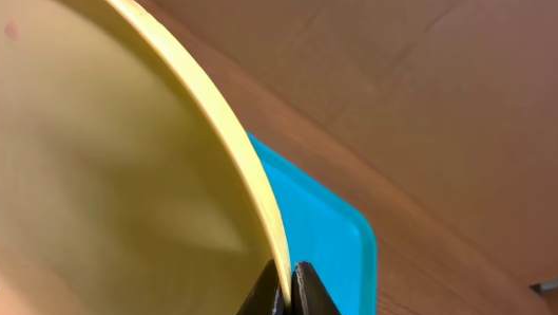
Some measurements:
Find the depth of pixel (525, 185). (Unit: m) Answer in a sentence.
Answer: Looking through the camera, pixel (525, 185) is about 0.634 meters away.
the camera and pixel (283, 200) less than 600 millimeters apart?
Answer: yes
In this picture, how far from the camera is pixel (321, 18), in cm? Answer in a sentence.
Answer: From the viewpoint of this photo, pixel (321, 18) is 52.8 centimeters away.
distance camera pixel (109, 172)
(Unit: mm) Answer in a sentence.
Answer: The distance between the lens and pixel (109, 172) is 115 millimeters.
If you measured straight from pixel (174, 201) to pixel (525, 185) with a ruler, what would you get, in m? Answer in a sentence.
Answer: The distance of pixel (174, 201) from pixel (525, 185) is about 0.729 meters.
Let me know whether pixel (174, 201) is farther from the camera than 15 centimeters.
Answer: no
